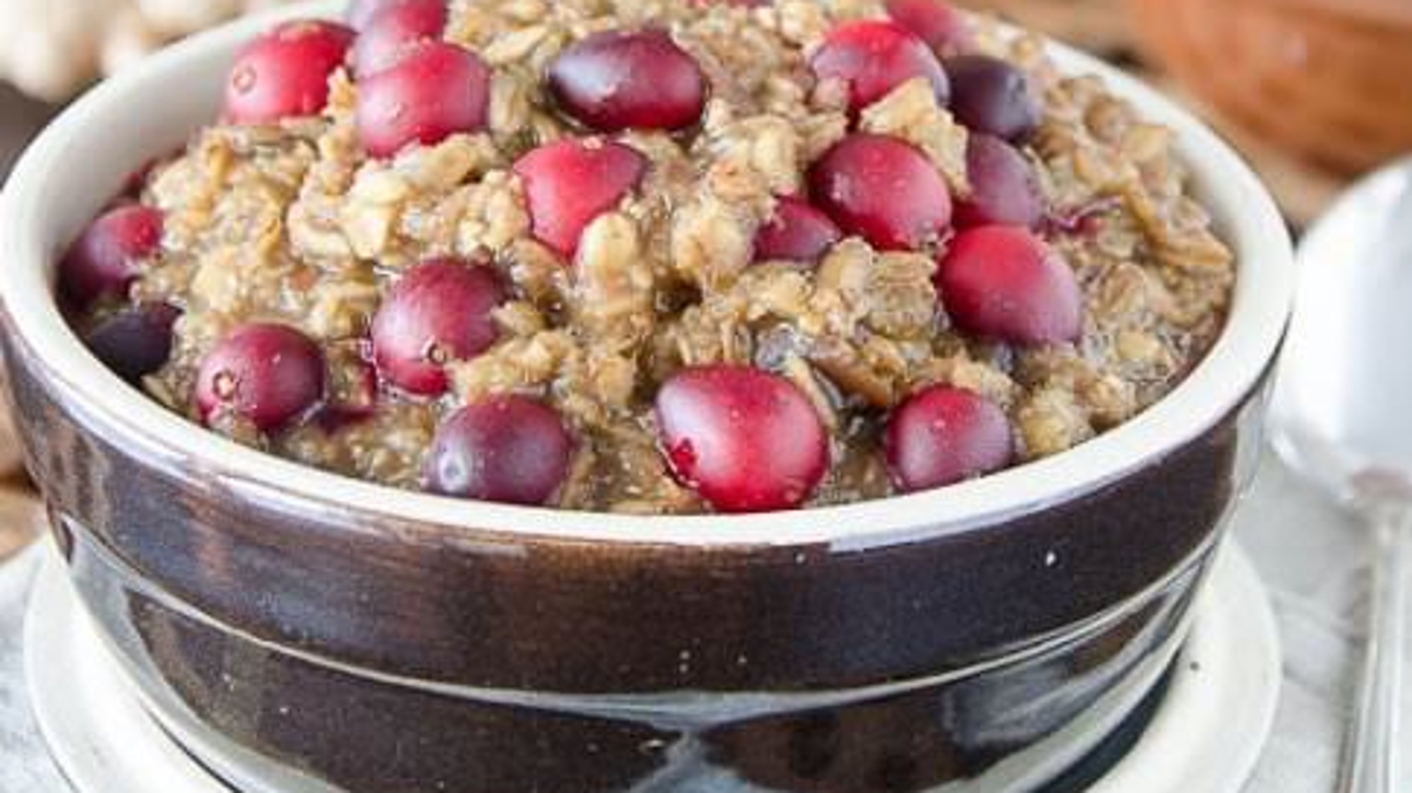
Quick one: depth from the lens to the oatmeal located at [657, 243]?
46.0cm.
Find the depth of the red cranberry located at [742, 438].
44.3cm.
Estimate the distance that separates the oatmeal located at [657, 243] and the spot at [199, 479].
5.5cm.
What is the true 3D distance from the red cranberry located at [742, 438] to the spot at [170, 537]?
6.1cm.
